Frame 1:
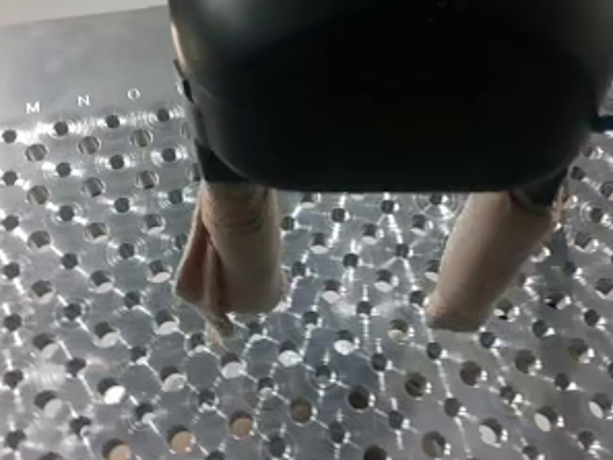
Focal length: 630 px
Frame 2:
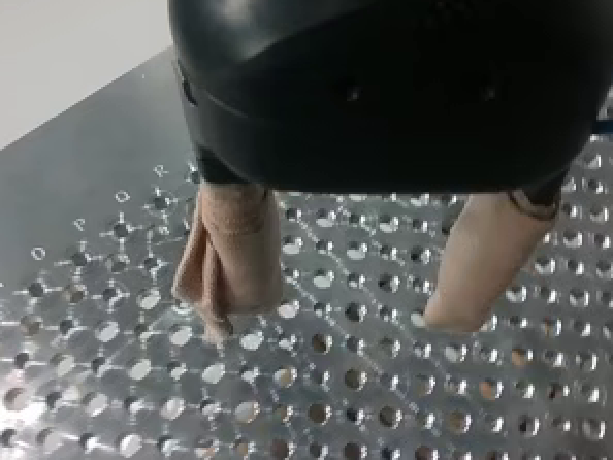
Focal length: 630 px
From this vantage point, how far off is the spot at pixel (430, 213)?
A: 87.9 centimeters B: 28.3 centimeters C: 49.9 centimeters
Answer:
B: 28.3 centimeters
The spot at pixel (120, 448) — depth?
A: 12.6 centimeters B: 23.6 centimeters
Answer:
B: 23.6 centimeters
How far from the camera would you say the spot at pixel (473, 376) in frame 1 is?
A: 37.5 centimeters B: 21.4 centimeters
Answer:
B: 21.4 centimeters
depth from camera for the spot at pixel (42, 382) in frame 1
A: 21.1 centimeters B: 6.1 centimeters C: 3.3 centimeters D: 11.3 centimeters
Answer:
A: 21.1 centimeters
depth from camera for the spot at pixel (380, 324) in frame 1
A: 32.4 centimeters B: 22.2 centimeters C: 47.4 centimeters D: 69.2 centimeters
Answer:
B: 22.2 centimeters
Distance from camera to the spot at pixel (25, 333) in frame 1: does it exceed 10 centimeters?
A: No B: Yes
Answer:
B: Yes
